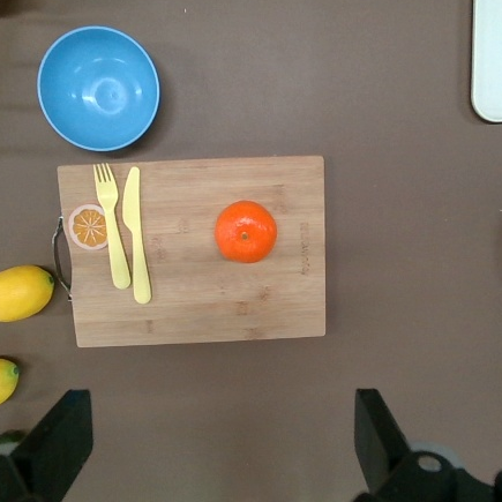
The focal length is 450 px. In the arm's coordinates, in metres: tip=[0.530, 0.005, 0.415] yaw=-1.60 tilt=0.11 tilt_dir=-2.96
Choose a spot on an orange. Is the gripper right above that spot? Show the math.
Orange: pixel (245, 231)
Where the gripper would land: (236, 223)
Error right in the picture ≈ 0.010 m
Error up in the picture ≈ -0.008 m
Picture right, in the arm's axes = (cos(yaw), sin(yaw)) = (cos(-1.60), sin(-1.60)) = (-0.029, -1.000)
Picture up, in the arm's axes = (-sin(yaw), cos(yaw)) = (1.000, -0.029)
Move = error right × picture right + error up × picture up = 0.010 × (-0.029, -1.000) + (-0.008) × (1.000, -0.029) = (-0.008, -0.010) m
Target = tip + move = (0.530, 0.005) + (-0.008, -0.010) = (0.522, -0.005) m
Distance to move = √((-0.008)² + (-0.010)²) = 0.013 m
Lined up (within 0.02 m)? 0.013 < 0.02, so yes
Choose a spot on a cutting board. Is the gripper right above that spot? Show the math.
Cutting board: pixel (209, 299)
Where the gripper would land: (236, 223)
Error right in the picture ≈ -0.038 m
Error up in the picture ≈ -0.108 m
Picture right, in the arm's axes = (cos(yaw), sin(yaw)) = (cos(-1.60), sin(-1.60)) = (-0.029, -1.000)
Picture up, in the arm's axes = (-sin(yaw), cos(yaw)) = (1.000, -0.029)
Move = error right × picture right + error up × picture up = -0.038 × (-0.029, -1.000) + (-0.108) × (1.000, -0.029) = (-0.107, 0.041) m
Target = tip + move = (0.530, 0.005) + (-0.107, 0.041) = (0.423, 0.046) m
Distance to move = √((-0.107)² + 0.041²) = 0.115 m
Lined up (within 0.02 m)? 0.115 ≥ 0.02, so no
